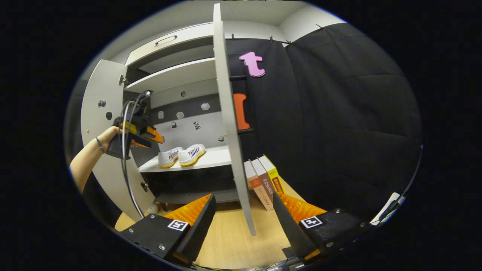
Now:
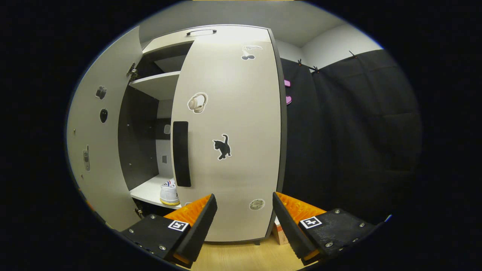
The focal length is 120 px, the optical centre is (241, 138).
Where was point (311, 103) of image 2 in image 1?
[285, 73]
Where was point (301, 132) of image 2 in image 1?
[278, 99]
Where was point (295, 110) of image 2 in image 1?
[269, 81]
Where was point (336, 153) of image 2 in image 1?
[318, 116]
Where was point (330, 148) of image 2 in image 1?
[312, 112]
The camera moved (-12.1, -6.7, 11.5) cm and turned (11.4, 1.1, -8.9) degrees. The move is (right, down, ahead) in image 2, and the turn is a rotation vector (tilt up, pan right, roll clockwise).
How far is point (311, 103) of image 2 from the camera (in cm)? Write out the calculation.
In image 1: (285, 73)
Lens distortion: too large to triangulate
Estimated depth ≈ 77.7 cm
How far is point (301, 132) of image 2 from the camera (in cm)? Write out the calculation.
In image 1: (278, 99)
Lens distortion: too large to triangulate
Estimated depth ≈ 74.3 cm
